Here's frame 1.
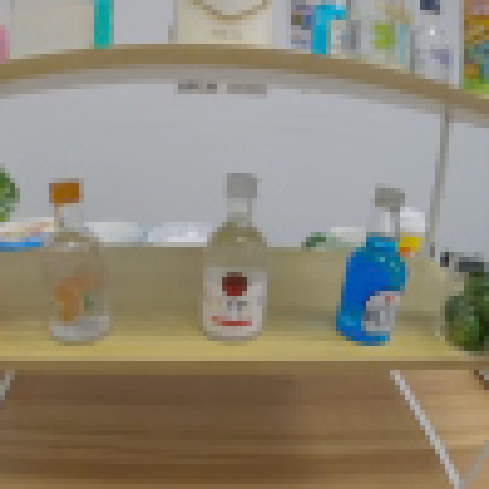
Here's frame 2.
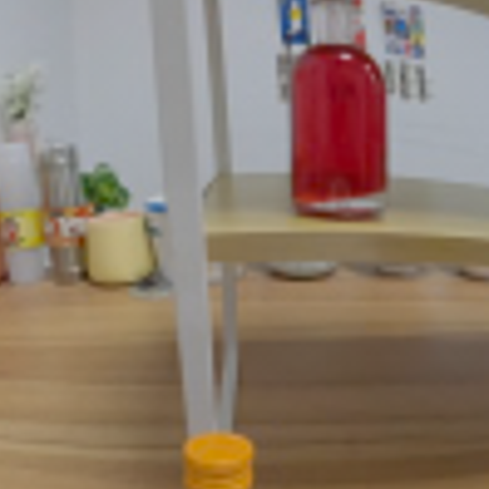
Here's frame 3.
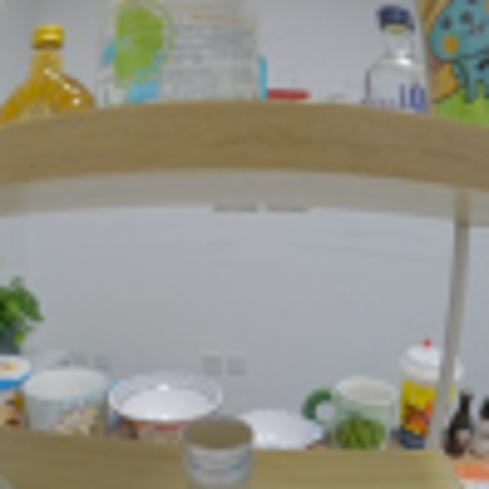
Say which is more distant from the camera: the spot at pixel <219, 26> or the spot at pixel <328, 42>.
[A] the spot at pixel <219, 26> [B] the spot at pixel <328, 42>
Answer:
[B]
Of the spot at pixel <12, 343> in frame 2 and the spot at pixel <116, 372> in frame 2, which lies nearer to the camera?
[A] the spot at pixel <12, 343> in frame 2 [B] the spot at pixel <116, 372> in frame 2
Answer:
[B]
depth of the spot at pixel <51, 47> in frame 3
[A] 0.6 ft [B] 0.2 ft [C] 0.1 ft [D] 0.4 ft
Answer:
[A]
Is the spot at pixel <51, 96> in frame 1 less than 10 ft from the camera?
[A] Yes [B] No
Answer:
[A]
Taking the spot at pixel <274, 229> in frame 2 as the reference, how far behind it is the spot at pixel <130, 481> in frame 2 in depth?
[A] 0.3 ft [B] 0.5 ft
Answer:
[A]
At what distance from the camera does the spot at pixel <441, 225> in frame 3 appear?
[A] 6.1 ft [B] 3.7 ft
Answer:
[A]
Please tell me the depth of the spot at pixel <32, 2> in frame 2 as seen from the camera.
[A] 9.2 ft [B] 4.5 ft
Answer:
[B]
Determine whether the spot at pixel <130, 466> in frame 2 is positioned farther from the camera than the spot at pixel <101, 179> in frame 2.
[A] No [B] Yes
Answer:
[A]
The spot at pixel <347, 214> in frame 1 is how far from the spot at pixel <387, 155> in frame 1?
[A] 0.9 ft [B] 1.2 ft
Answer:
[B]
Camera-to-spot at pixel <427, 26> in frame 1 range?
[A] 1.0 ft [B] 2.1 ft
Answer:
[A]
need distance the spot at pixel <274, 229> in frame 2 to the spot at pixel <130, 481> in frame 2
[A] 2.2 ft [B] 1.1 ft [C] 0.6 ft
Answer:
[C]
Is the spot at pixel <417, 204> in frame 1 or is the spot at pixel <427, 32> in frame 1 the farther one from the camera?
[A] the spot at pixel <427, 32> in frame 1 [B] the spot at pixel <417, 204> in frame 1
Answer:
[B]
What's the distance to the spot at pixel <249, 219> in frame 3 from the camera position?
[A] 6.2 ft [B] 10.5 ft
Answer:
[A]
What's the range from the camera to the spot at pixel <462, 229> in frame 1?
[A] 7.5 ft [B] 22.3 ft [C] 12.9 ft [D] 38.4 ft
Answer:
[A]
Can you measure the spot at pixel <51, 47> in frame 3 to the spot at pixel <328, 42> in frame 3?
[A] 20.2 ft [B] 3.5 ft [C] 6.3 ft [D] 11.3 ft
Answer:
[C]
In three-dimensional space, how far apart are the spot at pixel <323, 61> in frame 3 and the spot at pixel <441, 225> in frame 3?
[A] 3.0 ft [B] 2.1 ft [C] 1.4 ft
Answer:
[A]
